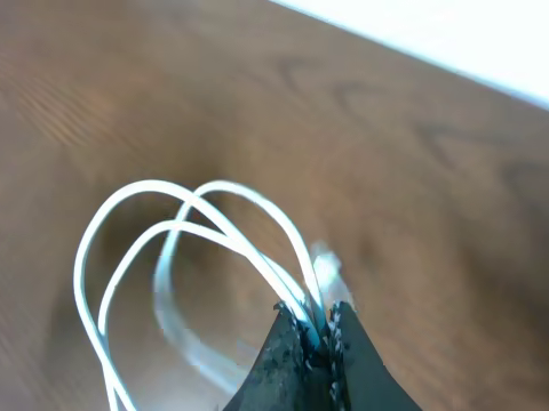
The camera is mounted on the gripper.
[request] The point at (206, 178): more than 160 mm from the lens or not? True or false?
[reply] true
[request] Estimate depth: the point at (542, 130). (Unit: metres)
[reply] ~0.360 m
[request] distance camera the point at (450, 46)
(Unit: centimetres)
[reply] ~39.6 cm
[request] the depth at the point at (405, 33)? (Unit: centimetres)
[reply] ~42.3 cm
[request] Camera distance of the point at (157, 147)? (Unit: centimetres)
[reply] ~43.4 cm
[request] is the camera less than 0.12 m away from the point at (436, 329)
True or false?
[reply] false
